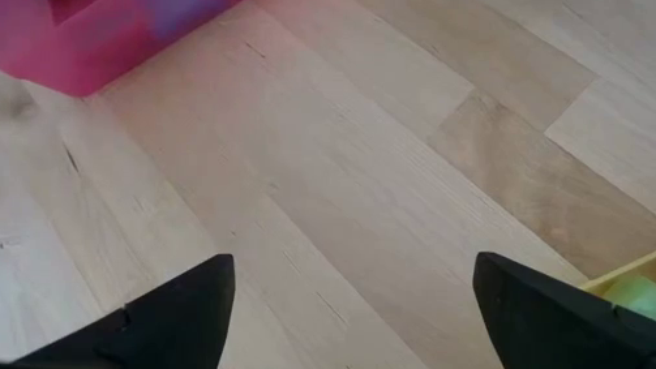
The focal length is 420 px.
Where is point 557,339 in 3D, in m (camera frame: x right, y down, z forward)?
(0.041, 0.028, 0.075)

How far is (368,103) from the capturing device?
28.1cm

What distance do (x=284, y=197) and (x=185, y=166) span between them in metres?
0.08

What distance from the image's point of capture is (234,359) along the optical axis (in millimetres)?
254

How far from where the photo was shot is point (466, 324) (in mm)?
226

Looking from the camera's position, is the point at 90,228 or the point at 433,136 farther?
the point at 90,228

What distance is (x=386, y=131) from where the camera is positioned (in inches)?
10.70

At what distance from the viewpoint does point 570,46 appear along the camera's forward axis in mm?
256

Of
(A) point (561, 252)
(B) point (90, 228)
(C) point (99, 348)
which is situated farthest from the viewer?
(B) point (90, 228)

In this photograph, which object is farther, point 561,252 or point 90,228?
point 90,228

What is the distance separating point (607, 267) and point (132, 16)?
13.34 inches

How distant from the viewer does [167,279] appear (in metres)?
0.28

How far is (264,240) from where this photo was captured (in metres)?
0.27

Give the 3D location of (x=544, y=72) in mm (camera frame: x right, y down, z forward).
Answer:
(129, -66, 256)

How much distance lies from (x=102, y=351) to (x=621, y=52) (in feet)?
0.96

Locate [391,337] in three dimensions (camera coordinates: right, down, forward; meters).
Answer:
(0.036, 0.086, 0.234)

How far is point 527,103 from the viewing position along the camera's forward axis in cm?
25.3

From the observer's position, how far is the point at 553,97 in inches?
9.84

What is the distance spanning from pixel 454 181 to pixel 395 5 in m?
0.13

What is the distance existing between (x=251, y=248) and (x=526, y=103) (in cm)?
19.0

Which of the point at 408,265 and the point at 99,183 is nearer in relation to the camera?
the point at 408,265

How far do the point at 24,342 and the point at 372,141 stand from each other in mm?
288

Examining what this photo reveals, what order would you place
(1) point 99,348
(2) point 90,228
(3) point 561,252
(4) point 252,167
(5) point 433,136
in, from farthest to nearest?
1. (2) point 90,228
2. (4) point 252,167
3. (5) point 433,136
4. (3) point 561,252
5. (1) point 99,348
